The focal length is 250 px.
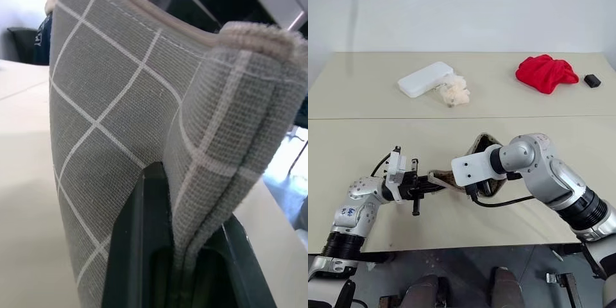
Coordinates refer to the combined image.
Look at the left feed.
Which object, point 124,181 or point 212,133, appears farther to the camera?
point 124,181

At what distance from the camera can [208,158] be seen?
0.056 meters

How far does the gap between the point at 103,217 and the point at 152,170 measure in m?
0.032

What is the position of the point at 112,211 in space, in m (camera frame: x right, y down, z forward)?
(-0.015, 0.021, 0.092)

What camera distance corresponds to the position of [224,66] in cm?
5.5

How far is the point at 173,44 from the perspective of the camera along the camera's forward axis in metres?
0.088

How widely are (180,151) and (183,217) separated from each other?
0.052ft

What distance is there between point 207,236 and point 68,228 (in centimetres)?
6.9

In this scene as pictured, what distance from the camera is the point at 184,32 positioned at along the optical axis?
0.086 meters

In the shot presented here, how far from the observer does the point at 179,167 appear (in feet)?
0.202

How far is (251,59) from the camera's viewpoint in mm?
53

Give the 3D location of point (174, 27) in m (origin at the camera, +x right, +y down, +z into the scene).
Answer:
(0.007, -0.045, 0.089)

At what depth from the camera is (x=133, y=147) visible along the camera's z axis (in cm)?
9.5

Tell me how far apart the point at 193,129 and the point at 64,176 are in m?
0.071

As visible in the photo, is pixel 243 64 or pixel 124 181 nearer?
pixel 243 64

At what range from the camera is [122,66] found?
0.100 metres
